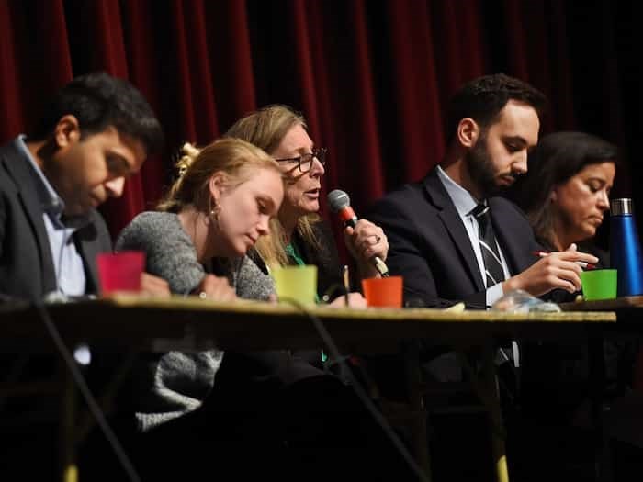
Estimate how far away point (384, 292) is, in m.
4.31
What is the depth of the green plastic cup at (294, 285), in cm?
403.5
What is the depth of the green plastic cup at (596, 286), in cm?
558.2
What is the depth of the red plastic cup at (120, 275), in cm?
336.5
